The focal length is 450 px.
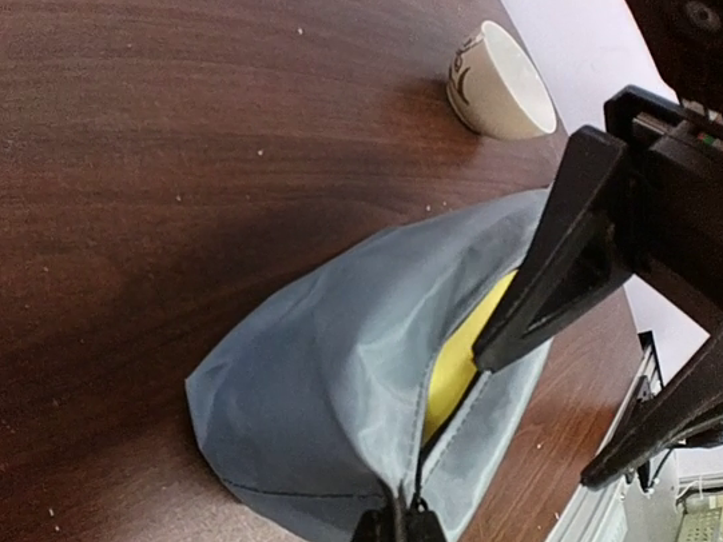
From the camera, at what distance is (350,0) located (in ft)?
1.080

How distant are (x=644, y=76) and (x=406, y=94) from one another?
0.524m

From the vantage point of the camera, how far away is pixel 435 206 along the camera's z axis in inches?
12.32

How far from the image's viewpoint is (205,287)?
7.17 inches

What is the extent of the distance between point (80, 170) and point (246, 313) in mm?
95

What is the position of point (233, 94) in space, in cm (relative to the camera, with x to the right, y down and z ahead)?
(-6.9, -9.4, 22.1)

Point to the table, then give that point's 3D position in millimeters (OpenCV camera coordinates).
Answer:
(155, 166), at (-91, -47, 181)

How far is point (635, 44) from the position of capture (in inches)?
23.06

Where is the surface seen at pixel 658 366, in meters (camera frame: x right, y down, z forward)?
(0.516, 0.161, 0.653)

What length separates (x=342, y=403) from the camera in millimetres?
98

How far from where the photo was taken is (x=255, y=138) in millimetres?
224

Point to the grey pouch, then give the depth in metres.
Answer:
(316,393), 0.105 metres

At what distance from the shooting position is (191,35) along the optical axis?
0.698ft

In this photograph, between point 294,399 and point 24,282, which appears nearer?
point 294,399

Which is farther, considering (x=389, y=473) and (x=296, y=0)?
(x=296, y=0)

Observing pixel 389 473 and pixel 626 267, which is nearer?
pixel 389 473

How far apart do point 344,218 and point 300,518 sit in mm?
167

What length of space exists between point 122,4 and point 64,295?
6.11 inches

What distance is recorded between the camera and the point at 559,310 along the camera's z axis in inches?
5.37
